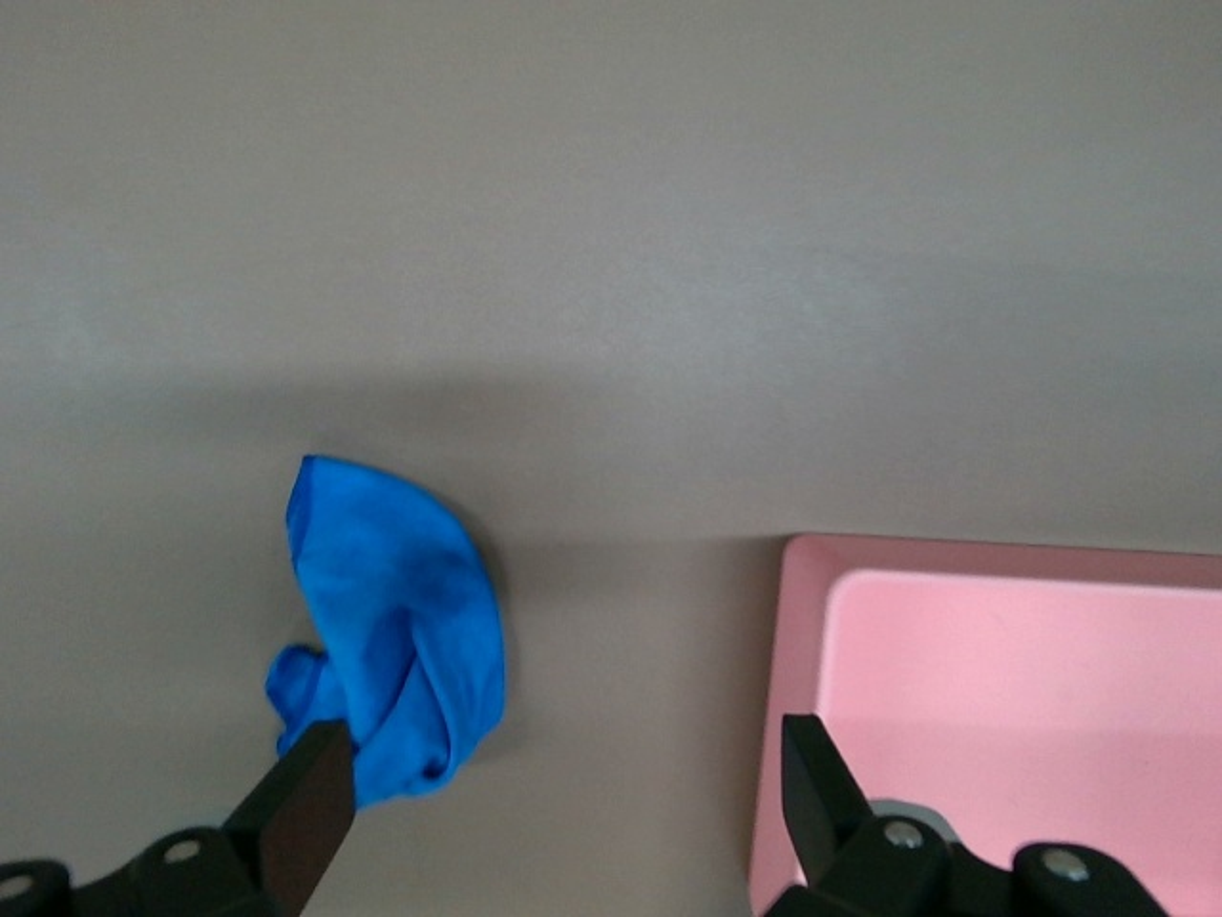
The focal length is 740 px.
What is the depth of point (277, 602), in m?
0.396
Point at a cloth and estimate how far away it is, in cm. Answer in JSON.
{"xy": [392, 577], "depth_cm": 37.7}
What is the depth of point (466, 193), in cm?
36.6
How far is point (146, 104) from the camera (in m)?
0.354
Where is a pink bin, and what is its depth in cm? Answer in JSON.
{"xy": [1028, 692], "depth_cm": 41.5}
